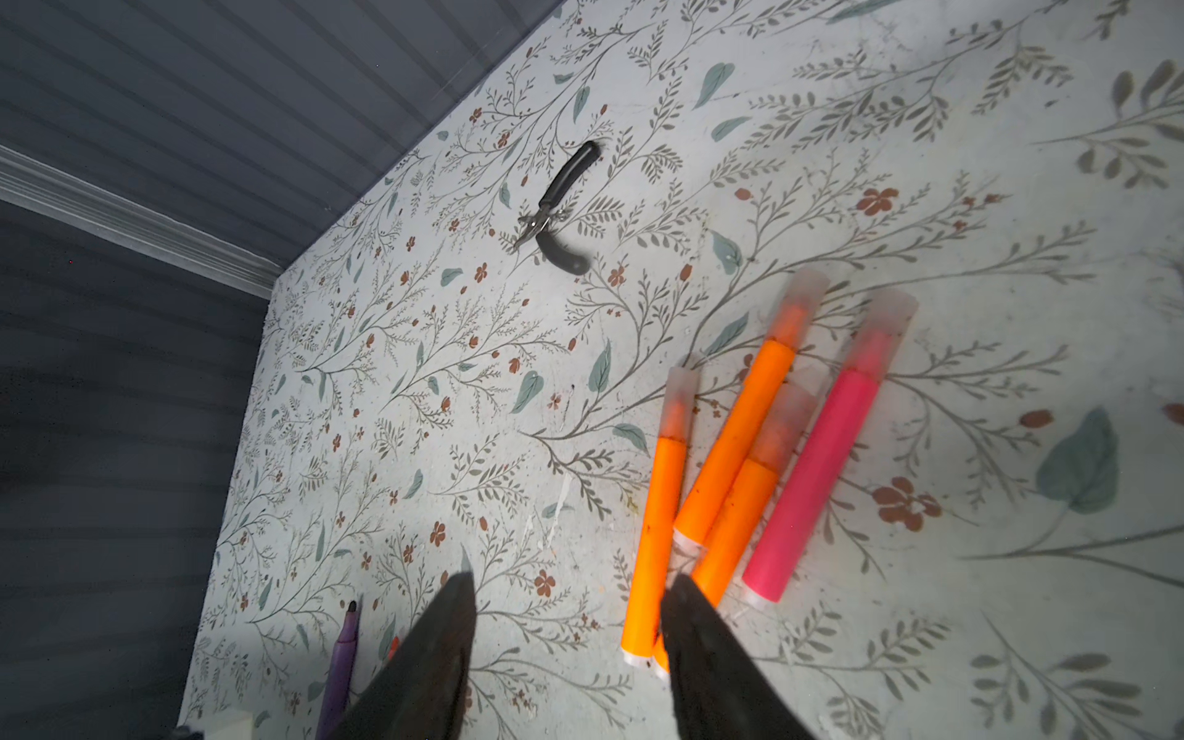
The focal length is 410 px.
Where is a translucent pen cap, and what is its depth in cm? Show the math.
Pixel: (808, 286)
Endpoints: (781, 343), (815, 270)
Size in pixels = sqrt((815 - 781)^2 + (343 - 270)^2) = 81 px
Physical size: about 3.5 cm
Depth = focal length * physical size / size in pixels = 410 * 3.5 / 81 = 17.7 cm
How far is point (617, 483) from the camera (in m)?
0.232
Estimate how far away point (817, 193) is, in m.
0.209
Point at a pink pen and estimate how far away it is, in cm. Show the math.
Pixel: (808, 489)
Endpoints: (754, 604), (901, 291)
Size in pixels = sqrt((901 - 754)^2 + (604 - 291)^2) = 346 px
Physical size: about 13.3 cm
Depth = focal length * physical size / size in pixels = 410 * 13.3 / 346 = 15.8 cm
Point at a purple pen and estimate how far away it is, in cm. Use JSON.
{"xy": [335, 702], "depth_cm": 31.0}
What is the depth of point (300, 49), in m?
0.456
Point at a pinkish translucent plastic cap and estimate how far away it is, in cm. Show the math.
Pixel: (684, 378)
Endpoints: (672, 438), (685, 368)
Size in pixels = sqrt((685 - 672)^2 + (438 - 368)^2) = 71 px
Physical size: about 3.7 cm
Depth = focal length * physical size / size in pixels = 410 * 3.7 / 71 = 21.4 cm
